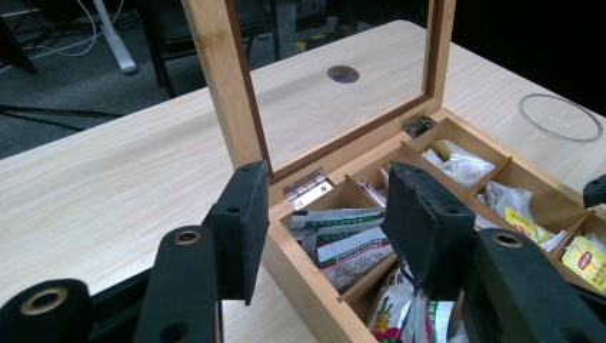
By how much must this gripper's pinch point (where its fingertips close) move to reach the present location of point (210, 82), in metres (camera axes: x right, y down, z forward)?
(-0.060, -0.057, 0.057)

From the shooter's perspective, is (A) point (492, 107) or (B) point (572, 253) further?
(A) point (492, 107)

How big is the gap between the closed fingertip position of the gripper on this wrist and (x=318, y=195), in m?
0.13

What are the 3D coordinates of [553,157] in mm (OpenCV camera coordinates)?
(239, -13, 293)

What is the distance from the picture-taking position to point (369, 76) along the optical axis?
253 mm

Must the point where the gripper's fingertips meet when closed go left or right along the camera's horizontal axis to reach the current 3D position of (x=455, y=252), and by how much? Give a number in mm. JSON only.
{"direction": "right", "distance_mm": 27}

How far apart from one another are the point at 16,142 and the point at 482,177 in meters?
1.56

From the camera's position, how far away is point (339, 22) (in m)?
0.22

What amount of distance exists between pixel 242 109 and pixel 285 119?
0.04 m

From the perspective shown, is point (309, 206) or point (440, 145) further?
point (440, 145)

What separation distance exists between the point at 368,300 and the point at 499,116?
1.126 ft

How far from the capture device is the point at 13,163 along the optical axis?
0.33 meters

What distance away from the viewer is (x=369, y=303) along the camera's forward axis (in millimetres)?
247

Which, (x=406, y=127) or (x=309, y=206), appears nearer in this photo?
(x=309, y=206)

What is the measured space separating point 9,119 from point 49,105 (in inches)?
5.72

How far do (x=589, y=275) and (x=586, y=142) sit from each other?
0.12 m

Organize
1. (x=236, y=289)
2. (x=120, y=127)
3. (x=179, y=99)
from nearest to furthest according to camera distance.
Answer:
(x=236, y=289) < (x=120, y=127) < (x=179, y=99)

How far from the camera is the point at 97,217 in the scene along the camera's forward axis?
29.6 centimetres

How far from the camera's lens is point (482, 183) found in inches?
10.18

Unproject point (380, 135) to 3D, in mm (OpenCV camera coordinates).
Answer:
(69, -33, 277)

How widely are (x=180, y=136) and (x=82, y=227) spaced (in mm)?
141

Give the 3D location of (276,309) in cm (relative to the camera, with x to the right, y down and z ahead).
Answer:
(-2.2, 11.2, 25.2)

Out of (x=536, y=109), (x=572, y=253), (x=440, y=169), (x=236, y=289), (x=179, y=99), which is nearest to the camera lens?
(x=236, y=289)

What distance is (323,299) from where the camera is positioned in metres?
0.19

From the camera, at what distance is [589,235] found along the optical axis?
24.6cm

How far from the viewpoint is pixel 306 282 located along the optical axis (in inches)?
7.64

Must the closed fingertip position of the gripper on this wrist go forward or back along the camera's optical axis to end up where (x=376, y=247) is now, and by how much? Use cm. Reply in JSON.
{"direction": "forward", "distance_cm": 9.8}
